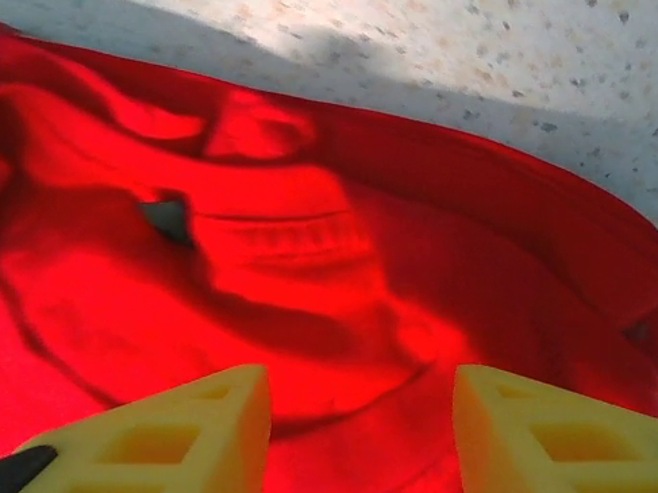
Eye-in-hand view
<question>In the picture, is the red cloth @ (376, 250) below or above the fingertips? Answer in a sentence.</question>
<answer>In the picture, the red cloth @ (376, 250) is above the fingertips.</answer>
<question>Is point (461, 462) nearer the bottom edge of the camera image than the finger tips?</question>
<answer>Yes.</answer>
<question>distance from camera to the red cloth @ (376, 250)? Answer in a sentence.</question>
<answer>The distance from the camera to the red cloth is 12.2 cm.</answer>
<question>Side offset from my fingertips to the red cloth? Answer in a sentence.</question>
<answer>Relative to the jaws, the side-to-side position of the red cloth is 0.4 cm to the right.</answer>
